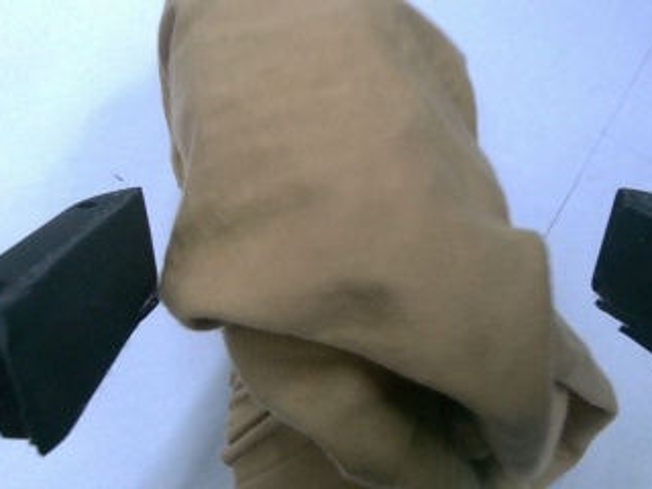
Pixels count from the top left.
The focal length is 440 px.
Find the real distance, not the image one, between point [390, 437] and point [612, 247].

2.2 inches

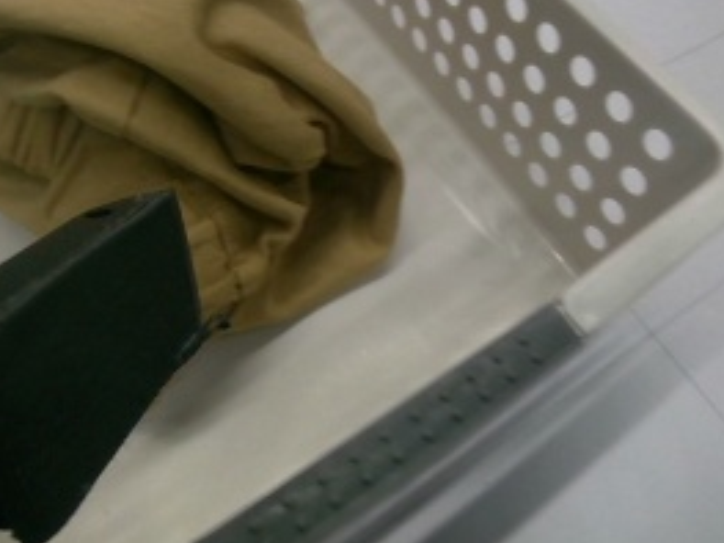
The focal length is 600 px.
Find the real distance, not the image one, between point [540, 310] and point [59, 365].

3.2 inches

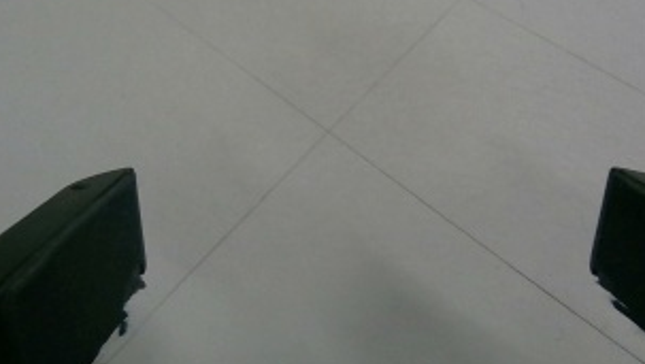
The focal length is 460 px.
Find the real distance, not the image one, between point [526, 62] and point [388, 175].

3.1 inches

